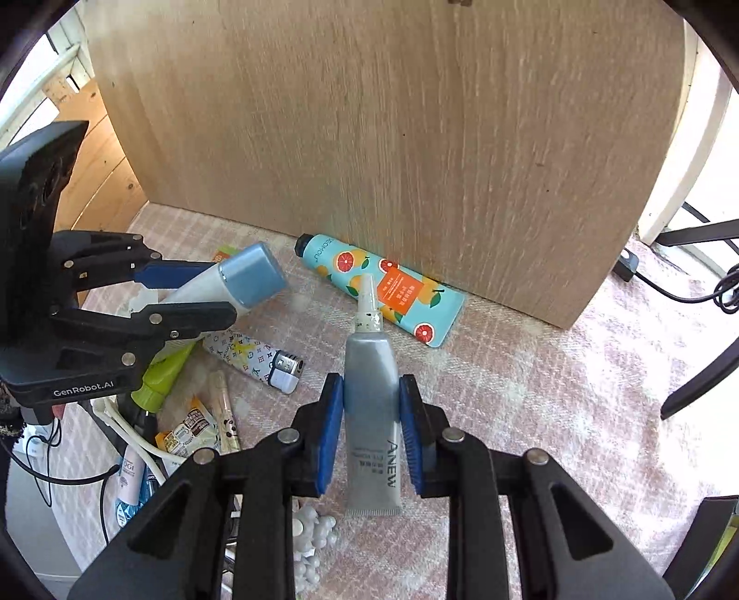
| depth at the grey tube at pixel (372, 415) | 113 mm |
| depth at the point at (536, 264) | 117 mm |
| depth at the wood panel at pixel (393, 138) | 106 mm |
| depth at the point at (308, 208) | 170 mm |
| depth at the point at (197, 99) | 129 mm |
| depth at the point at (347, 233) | 171 mm |
